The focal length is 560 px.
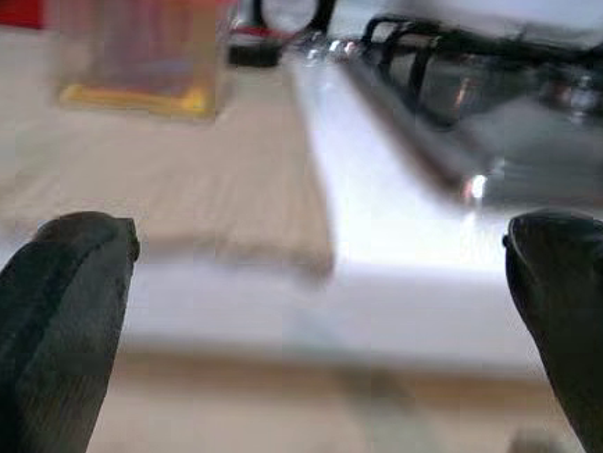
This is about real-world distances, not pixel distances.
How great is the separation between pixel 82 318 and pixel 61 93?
23.8 cm

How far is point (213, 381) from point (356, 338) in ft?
0.180

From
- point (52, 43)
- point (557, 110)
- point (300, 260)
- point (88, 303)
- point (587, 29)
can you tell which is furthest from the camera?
point (587, 29)

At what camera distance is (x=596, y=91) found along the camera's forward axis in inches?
14.25

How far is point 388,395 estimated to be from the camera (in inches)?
8.07

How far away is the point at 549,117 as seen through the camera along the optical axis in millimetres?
315

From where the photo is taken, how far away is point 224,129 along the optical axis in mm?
262

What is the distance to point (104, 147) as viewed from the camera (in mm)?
225

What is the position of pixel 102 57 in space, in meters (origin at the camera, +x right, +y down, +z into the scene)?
(-0.100, -0.085, 0.272)

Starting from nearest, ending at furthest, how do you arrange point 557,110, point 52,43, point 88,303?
point 88,303, point 52,43, point 557,110

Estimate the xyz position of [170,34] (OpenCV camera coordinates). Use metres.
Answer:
(-0.065, -0.095, 0.267)

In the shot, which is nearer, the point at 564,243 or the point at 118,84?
the point at 564,243

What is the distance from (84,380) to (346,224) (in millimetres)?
120

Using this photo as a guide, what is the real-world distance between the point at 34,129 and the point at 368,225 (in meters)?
0.151

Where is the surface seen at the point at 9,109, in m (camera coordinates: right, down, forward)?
(-0.138, -0.055, 0.255)

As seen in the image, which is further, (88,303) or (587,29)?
(587,29)

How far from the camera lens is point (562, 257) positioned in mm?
87

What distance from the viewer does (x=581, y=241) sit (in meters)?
0.083

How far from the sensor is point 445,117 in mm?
291

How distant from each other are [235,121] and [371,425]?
6.01 inches

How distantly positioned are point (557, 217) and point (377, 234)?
0.090 meters

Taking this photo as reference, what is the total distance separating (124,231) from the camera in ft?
0.309

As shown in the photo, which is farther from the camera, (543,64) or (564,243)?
(543,64)
